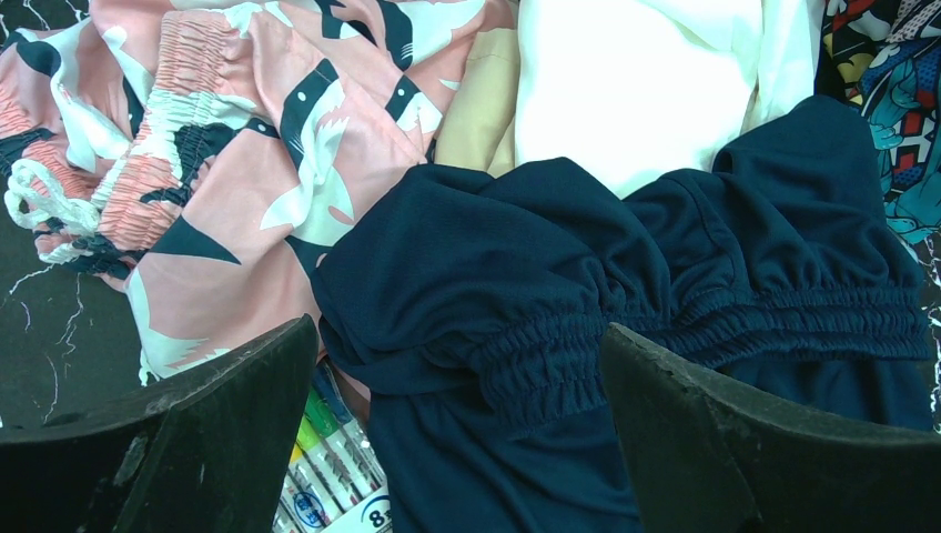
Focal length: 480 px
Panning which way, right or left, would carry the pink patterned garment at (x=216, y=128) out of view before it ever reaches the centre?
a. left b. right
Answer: b
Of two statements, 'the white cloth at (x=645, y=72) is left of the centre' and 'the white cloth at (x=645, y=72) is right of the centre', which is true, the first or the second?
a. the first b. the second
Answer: b
